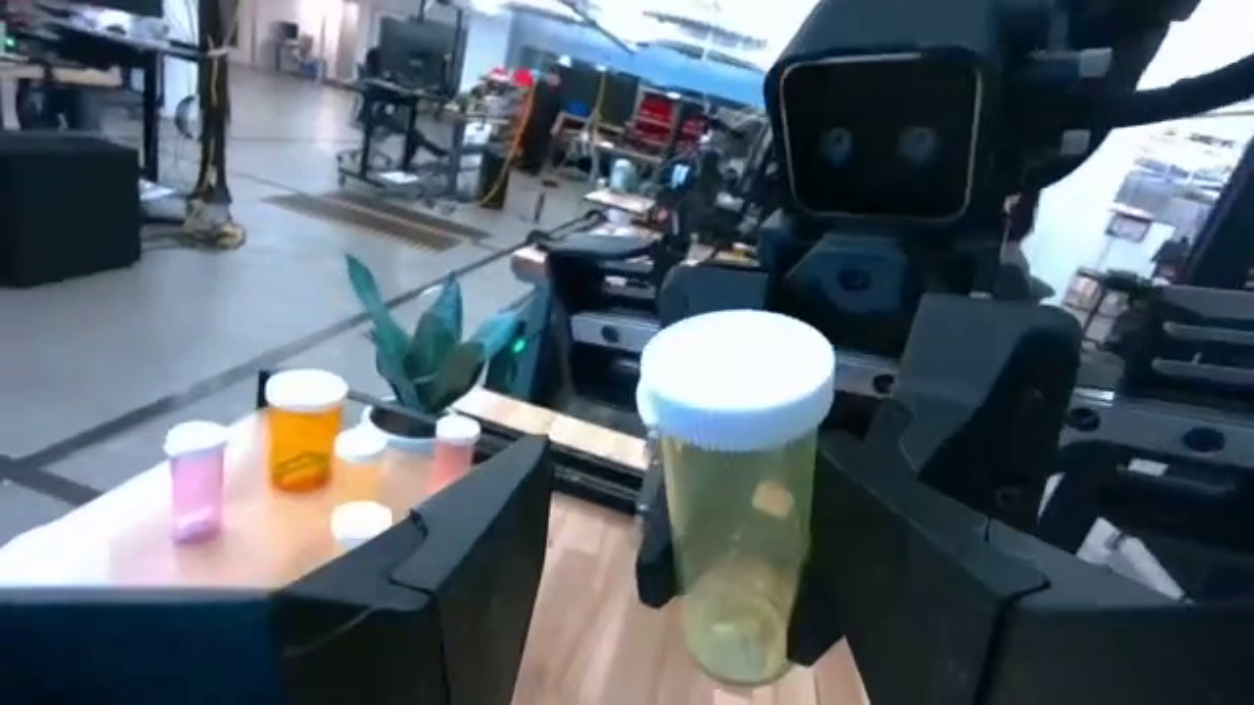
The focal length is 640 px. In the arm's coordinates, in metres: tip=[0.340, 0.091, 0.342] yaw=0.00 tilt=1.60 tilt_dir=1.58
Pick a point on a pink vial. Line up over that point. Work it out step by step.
Pink vial: pixel (198, 437)
Going straight down, the gripper lands at: (689, 468)
Error right in the image ~ -0.209 m
Error up in the image ~ 0.199 m
Image right, in the arm's axes = (cos(yaw), sin(yaw)) = (cos(0.00), sin(0.00)) = (1.000, 0.000)
Image up, in the arm's axes = (-sin(yaw), cos(yaw)) = (0.000, 1.000)
Move = error right * image right + error up * image up = -0.209 * (1.000, 0.000) + 0.199 * (0.000, 1.000) = (-0.209, 0.199) m
New position = tip + move = (0.340, 0.091) + (-0.209, 0.199) = (0.131, 0.290) m
Length of the move = sqrt((-0.209)**2 + 0.199**2) = 0.289 m
Lined up already (within 0.02 m)? 0.289 >= 0.02, so no
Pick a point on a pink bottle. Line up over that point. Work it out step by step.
Pink bottle: pixel (455, 427)
Going straight down, the gripper lands at: (689, 468)
Error right in the image ~ -0.092 m
Error up in the image ~ 0.271 m
Image right, in the arm's axes = (cos(yaw), sin(yaw)) = (cos(0.00), sin(0.00)) = (1.000, 0.000)
Image up, in the arm's axes = (-sin(yaw), cos(yaw)) = (0.000, 1.000)
Move = error right * image right + error up * image up = -0.092 * (1.000, 0.000) + 0.271 * (0.000, 1.000) = (-0.092, 0.271) m
New position = tip + move = (0.340, 0.091) + (-0.092, 0.271) = (0.248, 0.362) m
Length of the move = sqrt((-0.092)**2 + 0.271**2) = 0.286 m
Lined up already (within 0.02 m)? 0.286 >= 0.02, so no
